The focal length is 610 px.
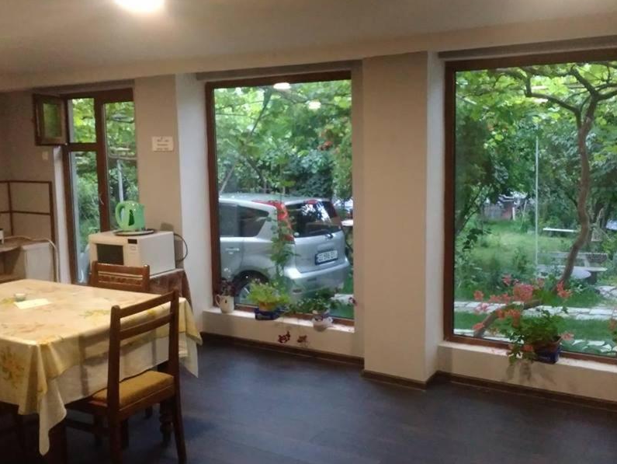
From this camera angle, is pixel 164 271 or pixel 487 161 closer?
pixel 487 161

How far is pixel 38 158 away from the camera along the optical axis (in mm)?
6026

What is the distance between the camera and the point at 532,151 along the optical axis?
3863 mm

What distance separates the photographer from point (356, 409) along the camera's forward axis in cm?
372

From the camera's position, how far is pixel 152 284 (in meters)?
4.55

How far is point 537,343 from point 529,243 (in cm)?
65

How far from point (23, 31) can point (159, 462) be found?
2.54 m

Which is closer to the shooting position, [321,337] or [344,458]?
[344,458]

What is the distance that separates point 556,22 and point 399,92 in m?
1.03

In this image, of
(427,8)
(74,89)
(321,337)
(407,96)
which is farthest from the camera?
(74,89)

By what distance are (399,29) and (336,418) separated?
2.30m

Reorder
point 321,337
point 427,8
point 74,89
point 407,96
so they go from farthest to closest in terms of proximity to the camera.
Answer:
point 74,89
point 321,337
point 407,96
point 427,8

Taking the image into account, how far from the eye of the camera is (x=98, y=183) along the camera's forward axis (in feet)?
18.7

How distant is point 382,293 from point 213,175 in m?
1.91

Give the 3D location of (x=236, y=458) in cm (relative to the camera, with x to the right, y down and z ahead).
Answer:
(-37, 116, 316)

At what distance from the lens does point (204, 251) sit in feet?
17.2

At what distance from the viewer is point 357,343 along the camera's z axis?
4.47 metres

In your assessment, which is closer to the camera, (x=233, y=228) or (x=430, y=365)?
(x=430, y=365)

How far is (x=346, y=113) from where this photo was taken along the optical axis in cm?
444

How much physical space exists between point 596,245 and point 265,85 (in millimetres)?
2712

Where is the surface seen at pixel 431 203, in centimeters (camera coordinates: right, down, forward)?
(81, -19, 395)

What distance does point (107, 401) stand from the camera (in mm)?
2783

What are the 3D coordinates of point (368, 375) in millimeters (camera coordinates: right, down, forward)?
(415, 990, 4225)
